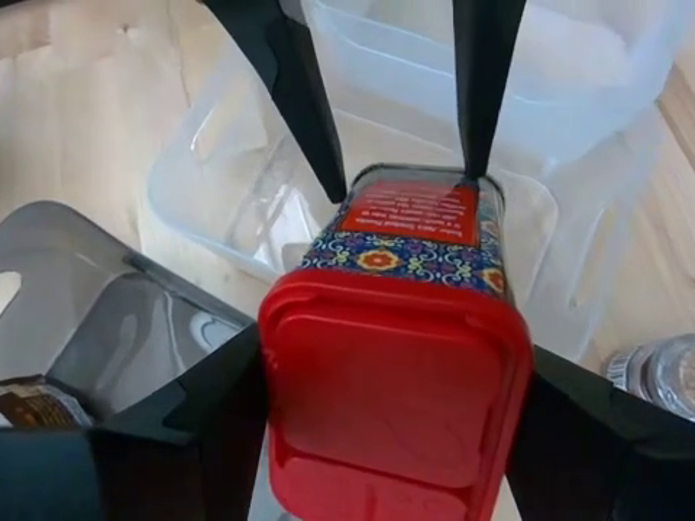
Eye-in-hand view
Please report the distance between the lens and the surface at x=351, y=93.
30.2 centimeters

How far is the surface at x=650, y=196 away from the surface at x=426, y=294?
26.5 centimeters

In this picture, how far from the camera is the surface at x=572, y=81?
30.5 centimeters

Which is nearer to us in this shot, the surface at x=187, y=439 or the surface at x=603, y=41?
The surface at x=187, y=439

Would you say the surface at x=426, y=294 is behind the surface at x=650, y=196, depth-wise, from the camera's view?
No

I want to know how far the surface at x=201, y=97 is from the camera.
32.0 centimeters

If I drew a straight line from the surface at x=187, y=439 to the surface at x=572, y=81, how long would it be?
32.6 centimeters

